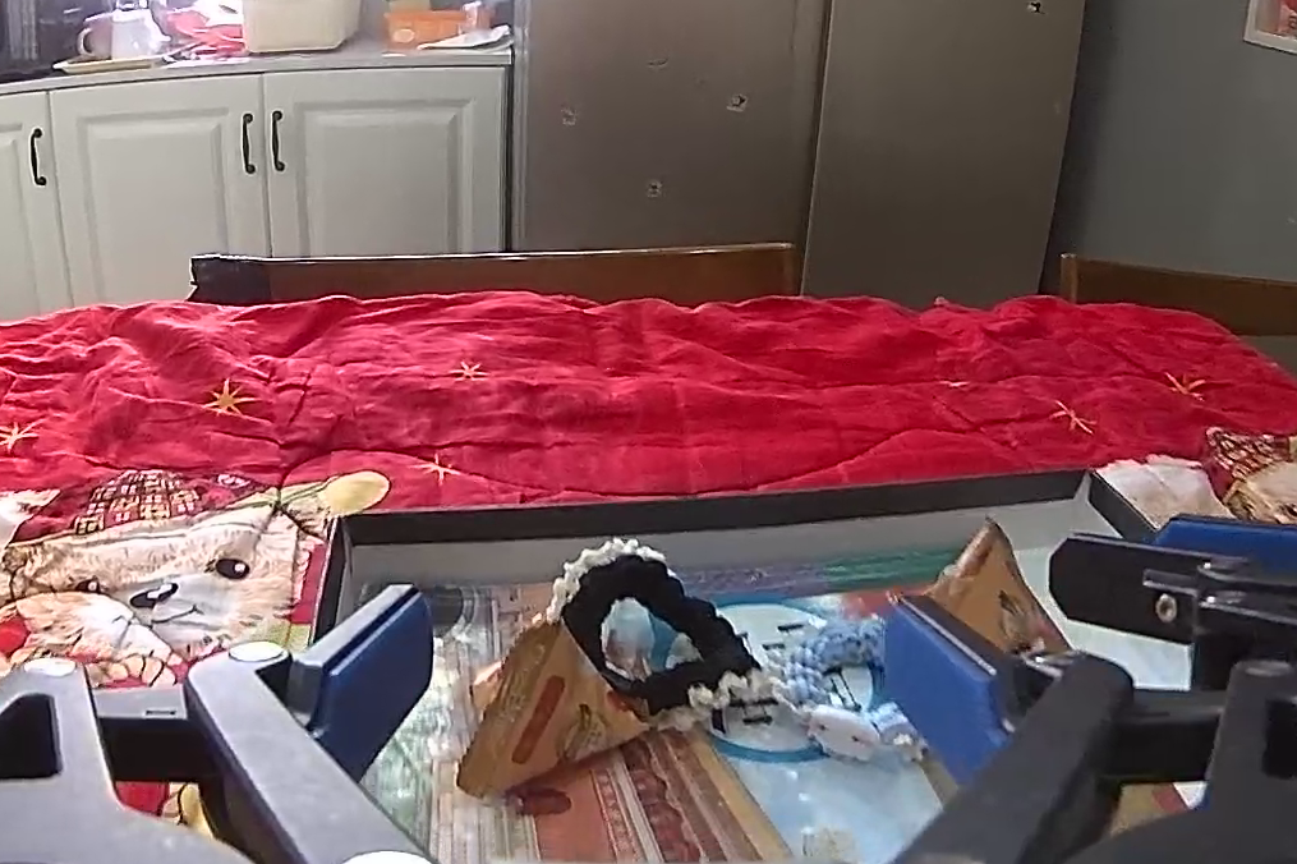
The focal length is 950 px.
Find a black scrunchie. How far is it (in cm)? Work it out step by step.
Location: (647, 580)
Opposite edges: (587, 572), (700, 685)
Size in the image = √((700 − 587)² + (685 − 572)²) = 160 px
Actual size ≈ 5.2 cm
Distance from the camera = focal length × actual size ÷ size in the image = 950 × 5.2 ÷ 160 = 30.9 cm
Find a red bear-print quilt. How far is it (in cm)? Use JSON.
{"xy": [106, 488], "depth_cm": 38.7}
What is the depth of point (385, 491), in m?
0.418
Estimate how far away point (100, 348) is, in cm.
49.9
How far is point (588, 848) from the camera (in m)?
0.249
